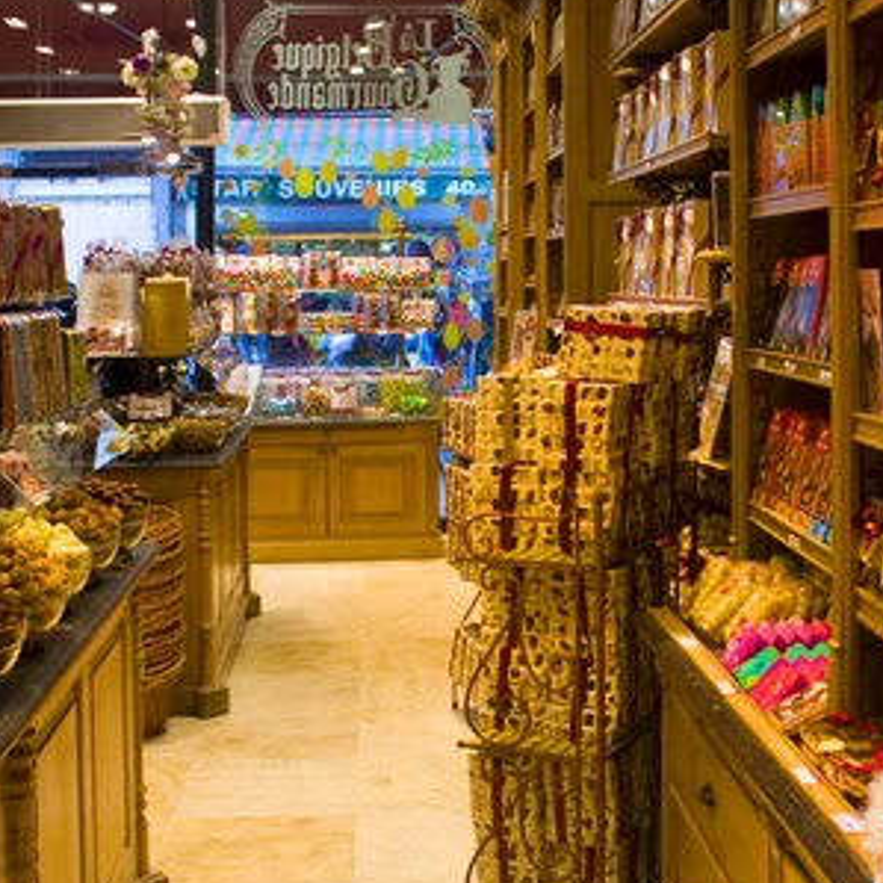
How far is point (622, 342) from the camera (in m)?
3.94
